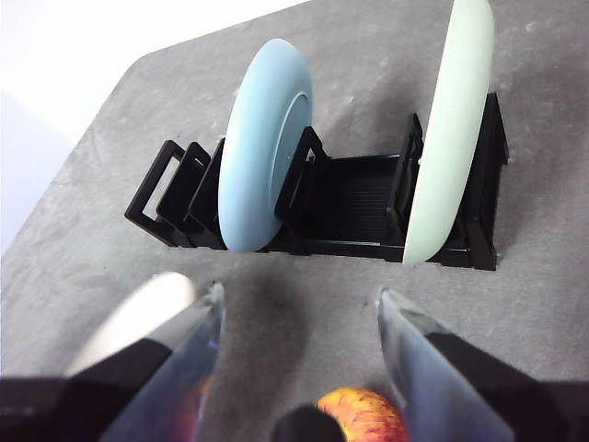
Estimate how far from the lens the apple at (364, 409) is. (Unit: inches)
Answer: 10.4
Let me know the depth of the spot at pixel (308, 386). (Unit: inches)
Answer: 14.2
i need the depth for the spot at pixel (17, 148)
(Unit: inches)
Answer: 36.9
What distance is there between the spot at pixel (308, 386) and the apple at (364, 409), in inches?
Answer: 4.1
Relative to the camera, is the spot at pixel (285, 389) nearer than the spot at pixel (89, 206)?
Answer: Yes
